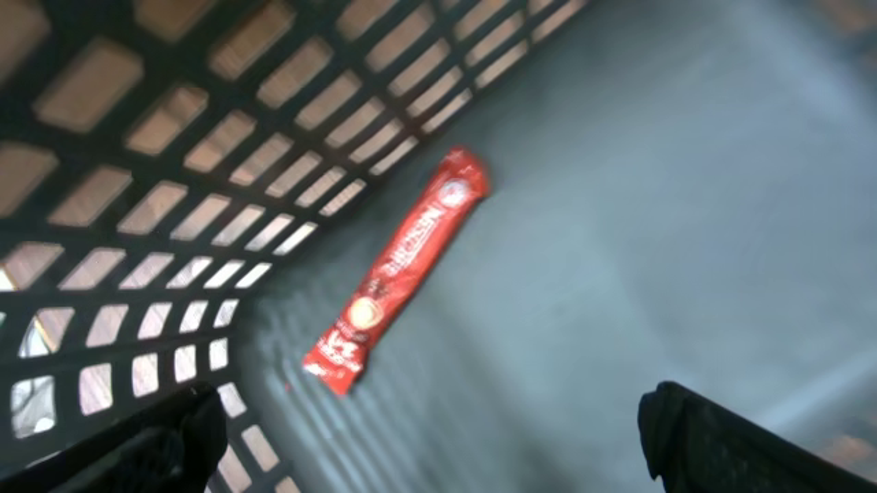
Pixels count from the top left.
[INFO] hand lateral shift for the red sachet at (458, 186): 0.4 in to the right
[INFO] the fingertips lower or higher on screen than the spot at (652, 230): lower
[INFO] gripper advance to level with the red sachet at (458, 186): 6.3 in
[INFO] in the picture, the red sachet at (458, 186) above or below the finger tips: above
